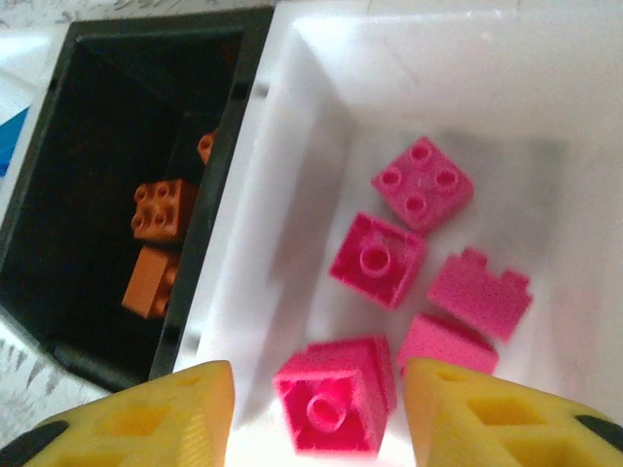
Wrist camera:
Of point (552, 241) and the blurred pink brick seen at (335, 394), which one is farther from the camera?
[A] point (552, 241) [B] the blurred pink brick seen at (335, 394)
A
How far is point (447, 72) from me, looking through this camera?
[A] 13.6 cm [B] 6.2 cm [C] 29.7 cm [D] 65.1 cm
A
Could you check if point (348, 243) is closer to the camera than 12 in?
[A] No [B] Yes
B
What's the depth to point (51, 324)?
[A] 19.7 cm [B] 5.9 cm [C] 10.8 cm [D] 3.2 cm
A
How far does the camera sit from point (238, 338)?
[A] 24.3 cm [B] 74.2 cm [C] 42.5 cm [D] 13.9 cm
D
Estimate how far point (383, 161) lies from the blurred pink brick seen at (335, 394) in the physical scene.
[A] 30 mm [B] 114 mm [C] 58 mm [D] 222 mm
B
